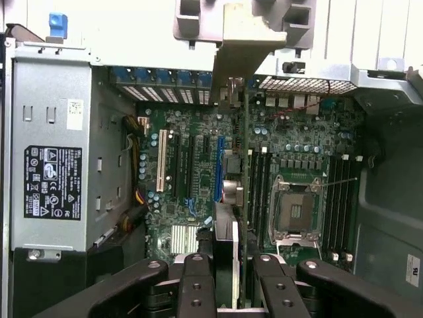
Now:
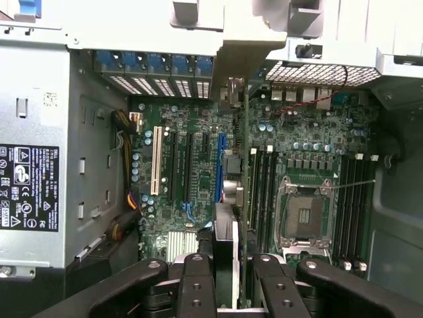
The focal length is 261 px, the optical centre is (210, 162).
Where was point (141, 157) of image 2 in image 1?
[147, 157]
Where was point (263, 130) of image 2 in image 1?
[258, 133]
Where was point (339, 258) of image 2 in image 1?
[328, 250]
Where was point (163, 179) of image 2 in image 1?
[167, 178]
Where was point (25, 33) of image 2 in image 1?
[55, 52]
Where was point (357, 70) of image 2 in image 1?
[337, 82]
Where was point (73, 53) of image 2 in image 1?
[94, 69]
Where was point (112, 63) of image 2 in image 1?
[125, 76]
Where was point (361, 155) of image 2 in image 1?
[347, 156]
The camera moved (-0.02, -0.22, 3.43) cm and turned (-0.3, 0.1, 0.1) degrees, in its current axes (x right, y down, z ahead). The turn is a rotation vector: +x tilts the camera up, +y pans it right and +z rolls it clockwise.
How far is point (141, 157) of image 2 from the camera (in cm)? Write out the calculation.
Same point in image 1: (147, 157)
Lens distortion: small
Corrected for the turn = (147, 157) rotated by (0.3, -0.1, -0.1) degrees = (147, 156)
Shift in x = 147 − 141 = 6 px, too small to triangulate
Depth by eye ≈ 33.3 cm
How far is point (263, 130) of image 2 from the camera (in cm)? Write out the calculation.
Same point in image 1: (258, 133)
Lens distortion: small
Corrected for the turn = (258, 133) rotated by (0.3, -0.1, -0.1) degrees = (258, 132)
Shift in x = 258 − 263 = -5 px, too small to triangulate
Depth by eye ≈ 33.4 cm
